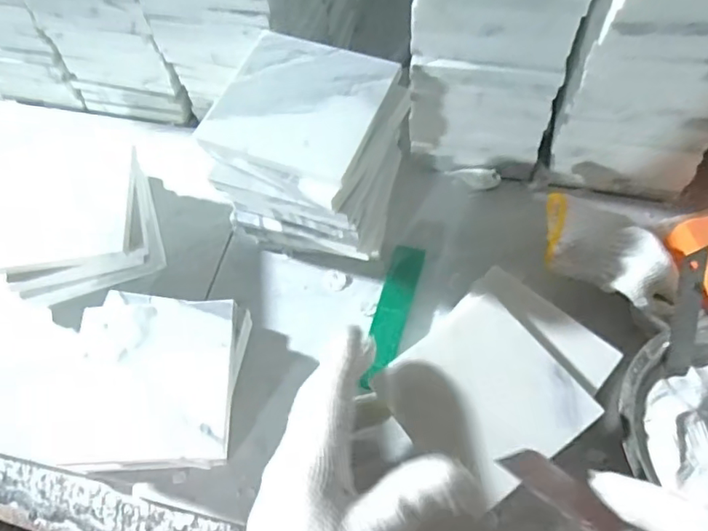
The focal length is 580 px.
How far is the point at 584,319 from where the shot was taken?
41.3cm

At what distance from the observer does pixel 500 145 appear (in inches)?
17.78

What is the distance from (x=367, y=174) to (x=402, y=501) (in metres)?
0.200

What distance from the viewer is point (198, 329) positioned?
0.368m

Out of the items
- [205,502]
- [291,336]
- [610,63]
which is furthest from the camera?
[291,336]

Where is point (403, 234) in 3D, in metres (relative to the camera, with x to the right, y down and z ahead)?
(0.039, -0.025, 0.459)

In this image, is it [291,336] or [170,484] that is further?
[291,336]

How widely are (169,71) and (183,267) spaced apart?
0.532 feet

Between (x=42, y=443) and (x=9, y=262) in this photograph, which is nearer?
(x=42, y=443)

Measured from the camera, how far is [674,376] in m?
0.370

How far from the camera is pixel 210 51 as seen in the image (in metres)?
0.439

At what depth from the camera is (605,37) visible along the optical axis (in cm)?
33.1

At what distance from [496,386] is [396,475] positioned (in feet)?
0.314

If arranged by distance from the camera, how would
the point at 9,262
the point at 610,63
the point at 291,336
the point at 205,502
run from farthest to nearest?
the point at 9,262 → the point at 291,336 → the point at 205,502 → the point at 610,63

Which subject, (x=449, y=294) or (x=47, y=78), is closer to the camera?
(x=449, y=294)

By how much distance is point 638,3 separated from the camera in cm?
30.3

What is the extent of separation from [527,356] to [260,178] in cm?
20.0

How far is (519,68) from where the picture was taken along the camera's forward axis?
37.0cm

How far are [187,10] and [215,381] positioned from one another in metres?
0.260

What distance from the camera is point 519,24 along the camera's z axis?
1.127ft

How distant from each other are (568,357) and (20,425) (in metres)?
0.383

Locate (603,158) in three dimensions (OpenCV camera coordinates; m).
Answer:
(0.187, -0.080, 0.432)

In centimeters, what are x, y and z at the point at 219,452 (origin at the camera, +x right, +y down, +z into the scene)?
(-7.9, 11.0, 33.7)
